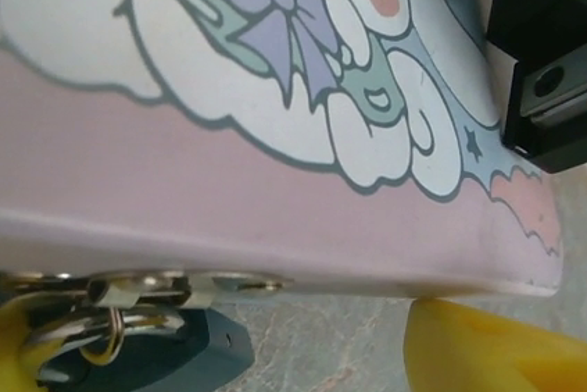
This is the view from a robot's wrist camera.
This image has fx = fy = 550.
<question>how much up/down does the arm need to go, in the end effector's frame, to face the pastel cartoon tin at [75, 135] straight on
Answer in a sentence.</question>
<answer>In end-effector coordinates, the vertical delta from the gripper's pointing axis to the pastel cartoon tin at [75, 135] is 5.6 centimeters up.</answer>
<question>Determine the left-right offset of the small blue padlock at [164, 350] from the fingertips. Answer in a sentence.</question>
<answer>To line the gripper up with the small blue padlock at [164, 350], it needs to move 1.2 centimeters left.</answer>
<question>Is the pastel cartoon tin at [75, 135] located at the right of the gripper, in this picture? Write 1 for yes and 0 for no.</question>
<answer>0</answer>
